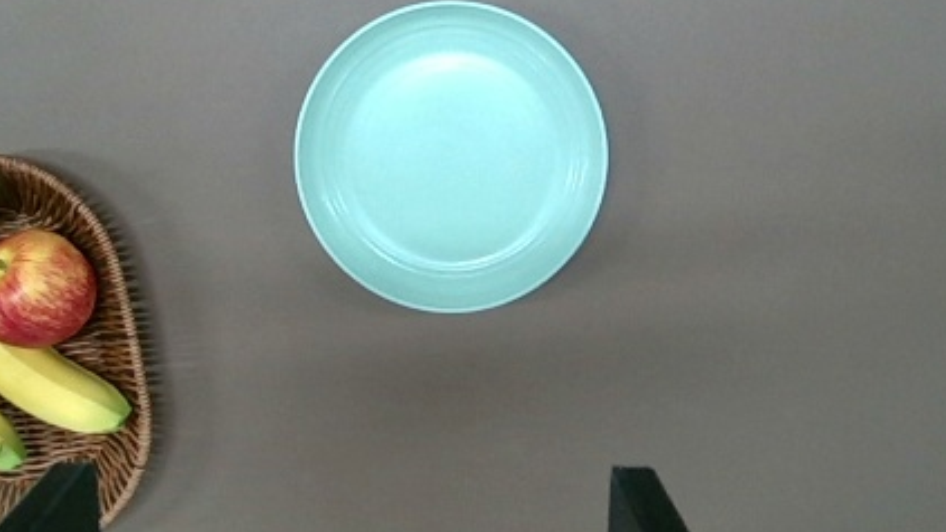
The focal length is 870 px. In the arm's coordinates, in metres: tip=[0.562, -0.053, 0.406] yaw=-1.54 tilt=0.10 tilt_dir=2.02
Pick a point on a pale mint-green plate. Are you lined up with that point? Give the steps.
Pale mint-green plate: at (452, 141)
Going straight down, the gripper lands at: (452, 172)
Gap right in the image ≈ 0.001 m
Gap up in the image ≈ 0.020 m
Image right, in the arm's axes = (cos(yaw), sin(yaw)) = (cos(-1.54), sin(-1.54)) = (0.031, -1.000)
Image up, in the arm's axes = (-sin(yaw), cos(yaw)) = (1.000, 0.031)
Move = gap right * image right + gap up * image up = 0.001 * (0.031, -1.000) + 0.020 * (1.000, 0.031) = (0.020, 0.000) m
Goal = tip + move = (0.562, -0.053) + (0.020, 0.000) = (0.582, -0.053) m
Distance to move = sqrt(0.020^2 + 0.000^2) = 0.02000 m
Lined up (within 0.02 m)? 0.02000 >= 0.02, so no
